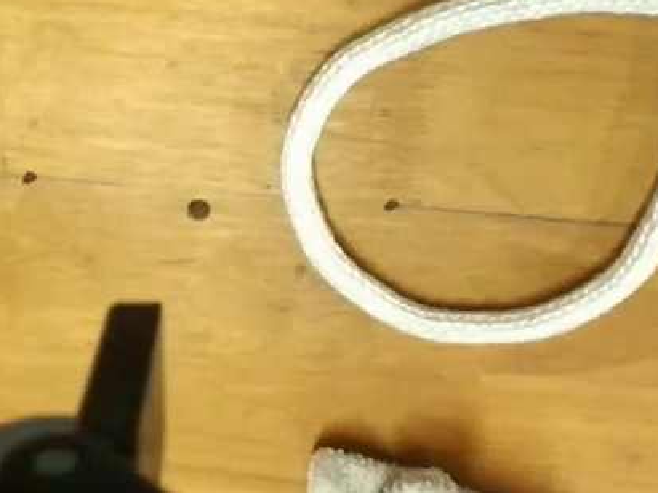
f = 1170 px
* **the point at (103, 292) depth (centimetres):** 49.9
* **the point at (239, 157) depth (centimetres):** 46.5
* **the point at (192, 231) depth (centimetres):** 48.3
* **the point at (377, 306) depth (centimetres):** 48.6
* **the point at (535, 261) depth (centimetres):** 48.3
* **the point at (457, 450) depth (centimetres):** 53.1
